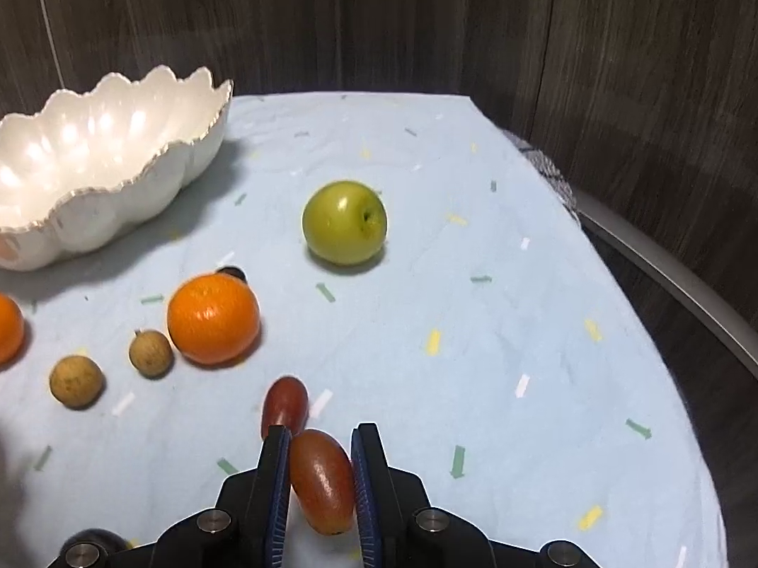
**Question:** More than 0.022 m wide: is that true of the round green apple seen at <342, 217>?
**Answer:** yes

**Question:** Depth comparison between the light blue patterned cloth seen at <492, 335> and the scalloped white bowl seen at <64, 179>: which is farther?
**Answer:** the scalloped white bowl

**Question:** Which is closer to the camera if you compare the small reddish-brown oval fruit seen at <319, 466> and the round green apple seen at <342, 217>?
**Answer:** the small reddish-brown oval fruit

